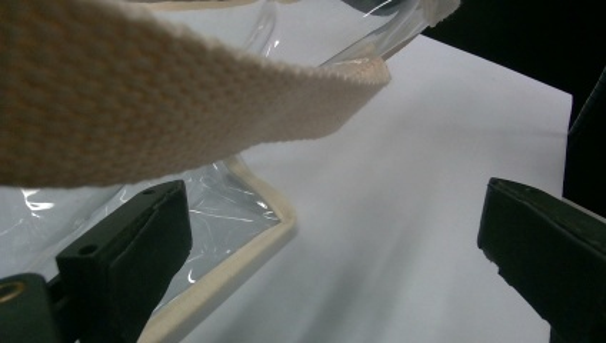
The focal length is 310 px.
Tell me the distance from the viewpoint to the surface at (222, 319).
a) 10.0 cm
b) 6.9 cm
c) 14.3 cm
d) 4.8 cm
c) 14.3 cm
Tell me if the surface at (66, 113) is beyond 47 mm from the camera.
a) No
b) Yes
a) No
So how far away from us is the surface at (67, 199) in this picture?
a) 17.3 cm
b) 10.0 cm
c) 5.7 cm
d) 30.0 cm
a) 17.3 cm
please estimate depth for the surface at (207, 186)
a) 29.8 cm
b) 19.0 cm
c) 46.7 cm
b) 19.0 cm
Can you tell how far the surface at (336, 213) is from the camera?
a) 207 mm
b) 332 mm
a) 207 mm
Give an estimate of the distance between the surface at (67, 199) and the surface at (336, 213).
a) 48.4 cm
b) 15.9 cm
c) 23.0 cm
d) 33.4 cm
b) 15.9 cm
